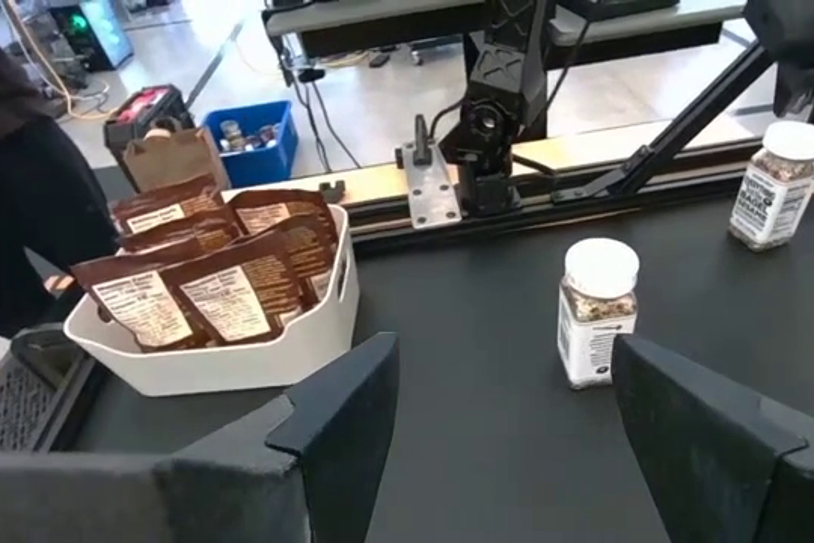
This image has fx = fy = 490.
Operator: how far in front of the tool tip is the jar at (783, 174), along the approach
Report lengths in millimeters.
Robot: Around 309 millimeters.
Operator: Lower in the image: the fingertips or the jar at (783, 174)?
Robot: The fingertips.
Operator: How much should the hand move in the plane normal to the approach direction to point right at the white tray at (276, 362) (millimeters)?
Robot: Left by 150 millimeters, then down by 128 millimeters.
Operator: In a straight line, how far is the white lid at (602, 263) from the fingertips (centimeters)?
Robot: Around 21 centimeters.
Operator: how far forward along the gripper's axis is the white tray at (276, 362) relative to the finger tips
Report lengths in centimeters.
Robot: Around 22 centimeters.
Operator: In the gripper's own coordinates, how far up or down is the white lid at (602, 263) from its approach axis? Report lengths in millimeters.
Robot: Down by 41 millimeters.
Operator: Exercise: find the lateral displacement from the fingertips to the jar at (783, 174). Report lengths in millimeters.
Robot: Right by 252 millimeters.
